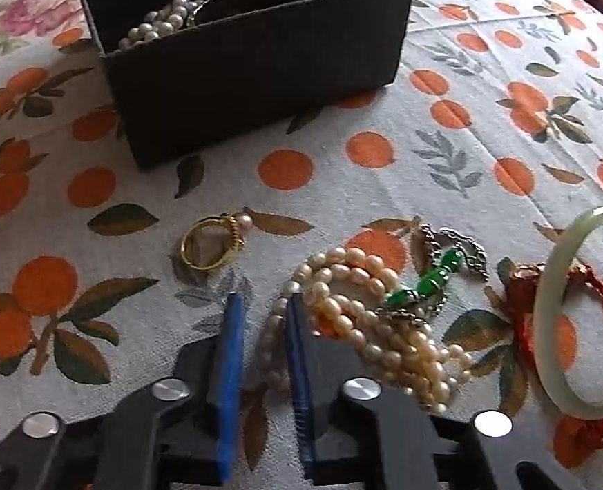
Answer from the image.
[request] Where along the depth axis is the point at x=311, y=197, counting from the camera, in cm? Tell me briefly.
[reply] I'd say 15.8 centimetres.
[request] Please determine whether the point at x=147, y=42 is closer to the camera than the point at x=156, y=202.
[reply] Yes
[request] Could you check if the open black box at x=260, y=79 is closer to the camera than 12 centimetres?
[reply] No
